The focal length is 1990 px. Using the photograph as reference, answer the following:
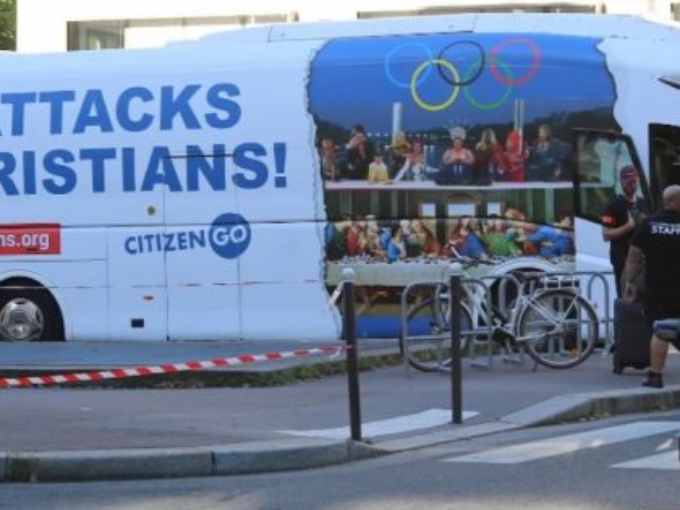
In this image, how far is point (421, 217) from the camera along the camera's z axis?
2105cm

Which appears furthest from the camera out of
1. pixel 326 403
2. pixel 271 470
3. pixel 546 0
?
pixel 546 0

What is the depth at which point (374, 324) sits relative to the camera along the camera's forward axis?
20.8 metres

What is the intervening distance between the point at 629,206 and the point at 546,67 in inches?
78.2

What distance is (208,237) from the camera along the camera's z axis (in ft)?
71.3

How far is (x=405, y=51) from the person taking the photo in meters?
21.5

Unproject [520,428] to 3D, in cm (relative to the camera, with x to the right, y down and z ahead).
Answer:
(123, 118, 1351)

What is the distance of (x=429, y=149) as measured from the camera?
21125 millimetres

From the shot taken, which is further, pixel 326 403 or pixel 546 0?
pixel 546 0

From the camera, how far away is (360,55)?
21.6 metres

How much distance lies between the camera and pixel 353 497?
979cm

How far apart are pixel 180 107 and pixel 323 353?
17.7 ft

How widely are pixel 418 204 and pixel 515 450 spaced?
9.22 m

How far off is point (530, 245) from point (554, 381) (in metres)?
4.14

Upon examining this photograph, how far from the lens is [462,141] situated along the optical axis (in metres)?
21.0

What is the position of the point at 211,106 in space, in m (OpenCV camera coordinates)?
(-1.41, -1.64, 21.85)

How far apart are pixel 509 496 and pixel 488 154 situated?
11.4 m

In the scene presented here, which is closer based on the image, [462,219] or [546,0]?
[462,219]

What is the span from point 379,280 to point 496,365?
2682 mm

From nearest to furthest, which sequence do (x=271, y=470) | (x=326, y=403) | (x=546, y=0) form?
(x=271, y=470) → (x=326, y=403) → (x=546, y=0)

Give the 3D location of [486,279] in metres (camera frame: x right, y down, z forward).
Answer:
(1.39, 0.23, 18.91)

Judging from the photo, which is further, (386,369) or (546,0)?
(546,0)

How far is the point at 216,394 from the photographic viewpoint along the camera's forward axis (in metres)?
15.8
